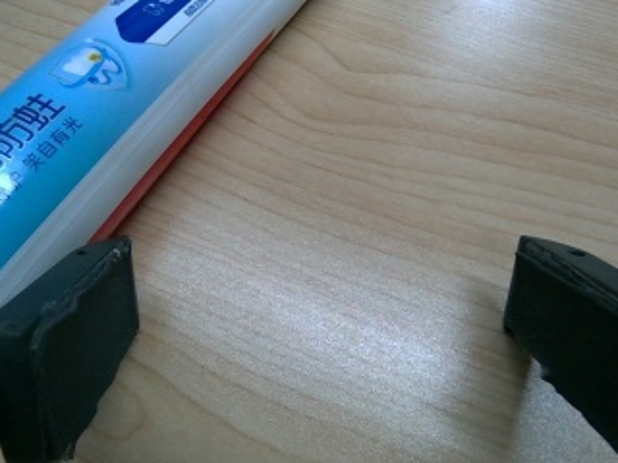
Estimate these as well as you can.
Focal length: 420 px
[request] How far does the bench at (377, 145) lie from the point of view of this shot (cm)?
[reply] 12.8 cm
[request] Between pixel (605, 303) and pixel (435, 423), what's closest to the camera?
[reply] pixel (605, 303)
[request] Which has the larger distance to the camera, pixel (391, 132) or the toothpaste tube at (56, 136)?
[reply] pixel (391, 132)
